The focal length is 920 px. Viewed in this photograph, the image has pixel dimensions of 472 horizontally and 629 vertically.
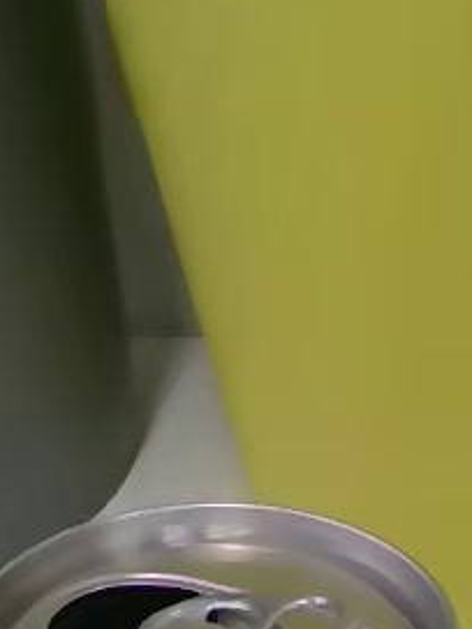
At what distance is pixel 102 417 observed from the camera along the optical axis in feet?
1.062

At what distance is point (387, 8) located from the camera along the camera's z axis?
0.519 ft

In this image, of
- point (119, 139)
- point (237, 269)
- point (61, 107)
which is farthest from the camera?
point (119, 139)

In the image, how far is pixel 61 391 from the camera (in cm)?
29.6

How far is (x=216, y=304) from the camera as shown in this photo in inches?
9.04

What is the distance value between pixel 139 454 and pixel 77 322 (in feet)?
0.273

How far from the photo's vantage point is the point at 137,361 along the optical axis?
1.374 feet

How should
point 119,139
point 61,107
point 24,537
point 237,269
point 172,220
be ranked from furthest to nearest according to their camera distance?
point 119,139
point 24,537
point 61,107
point 172,220
point 237,269

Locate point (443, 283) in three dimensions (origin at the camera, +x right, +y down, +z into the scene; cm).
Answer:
(4.2, -0.6, 18.7)

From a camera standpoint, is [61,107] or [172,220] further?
[61,107]

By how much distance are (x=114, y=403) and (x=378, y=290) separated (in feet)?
0.533

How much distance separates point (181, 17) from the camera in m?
0.182

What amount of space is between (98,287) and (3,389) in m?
0.051

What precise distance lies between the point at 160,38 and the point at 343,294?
0.211 ft

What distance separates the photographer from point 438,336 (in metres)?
0.195

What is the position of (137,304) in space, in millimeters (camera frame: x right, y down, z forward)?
(-46, -4, 423)

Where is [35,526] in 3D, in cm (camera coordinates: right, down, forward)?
(-6.9, 7.3, 30.7)

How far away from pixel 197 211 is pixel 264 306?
2.7 cm

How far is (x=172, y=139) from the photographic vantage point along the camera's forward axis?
20.7 cm

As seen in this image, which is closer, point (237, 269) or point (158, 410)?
point (237, 269)

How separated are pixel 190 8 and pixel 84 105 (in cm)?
11.7

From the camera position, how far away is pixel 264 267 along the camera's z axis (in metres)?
0.205
